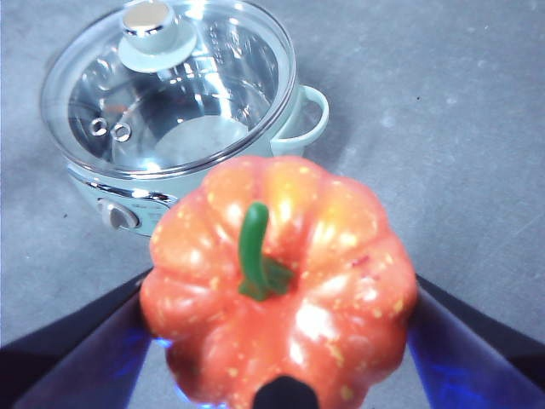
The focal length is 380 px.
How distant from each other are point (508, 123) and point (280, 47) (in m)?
0.301

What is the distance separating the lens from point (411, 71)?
1.754 feet

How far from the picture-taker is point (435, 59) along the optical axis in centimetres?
54.2

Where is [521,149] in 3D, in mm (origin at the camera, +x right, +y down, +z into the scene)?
(284, -63, 452)

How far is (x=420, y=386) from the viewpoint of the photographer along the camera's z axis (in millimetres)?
338

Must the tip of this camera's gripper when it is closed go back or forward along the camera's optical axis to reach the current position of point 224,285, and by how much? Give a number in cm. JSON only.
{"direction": "back", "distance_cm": 3.4}

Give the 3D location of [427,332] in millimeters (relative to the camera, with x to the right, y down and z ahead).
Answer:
(44, 39, 115)

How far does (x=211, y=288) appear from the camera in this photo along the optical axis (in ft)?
0.329

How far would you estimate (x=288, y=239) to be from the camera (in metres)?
0.100

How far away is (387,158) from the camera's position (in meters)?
0.463

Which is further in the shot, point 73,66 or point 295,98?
point 73,66

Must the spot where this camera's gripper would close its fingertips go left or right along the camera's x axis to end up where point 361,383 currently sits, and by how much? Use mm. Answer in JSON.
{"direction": "right", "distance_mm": 20}

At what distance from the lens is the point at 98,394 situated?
0.320 ft

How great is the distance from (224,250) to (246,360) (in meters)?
0.027

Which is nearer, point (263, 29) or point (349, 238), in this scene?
point (349, 238)

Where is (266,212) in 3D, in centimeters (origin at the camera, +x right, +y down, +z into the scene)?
(-0.3, 0.2, 9.1)

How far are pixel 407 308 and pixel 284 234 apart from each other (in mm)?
39

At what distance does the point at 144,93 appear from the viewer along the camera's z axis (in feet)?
1.545

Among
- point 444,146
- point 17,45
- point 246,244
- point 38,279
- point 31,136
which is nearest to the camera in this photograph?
point 246,244

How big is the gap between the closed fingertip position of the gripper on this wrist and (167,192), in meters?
0.214

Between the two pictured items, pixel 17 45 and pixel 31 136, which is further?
pixel 17 45

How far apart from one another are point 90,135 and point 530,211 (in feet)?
1.535

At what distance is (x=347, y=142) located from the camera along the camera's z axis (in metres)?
0.481

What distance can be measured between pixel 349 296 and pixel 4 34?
0.818 meters

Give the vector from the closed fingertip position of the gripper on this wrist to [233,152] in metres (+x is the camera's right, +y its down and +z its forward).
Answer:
(-0.037, -0.067, 0.180)

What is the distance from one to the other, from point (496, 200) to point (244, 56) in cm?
31.8

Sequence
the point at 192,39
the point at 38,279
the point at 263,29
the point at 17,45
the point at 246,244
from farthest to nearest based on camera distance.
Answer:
the point at 17,45
the point at 38,279
the point at 263,29
the point at 192,39
the point at 246,244
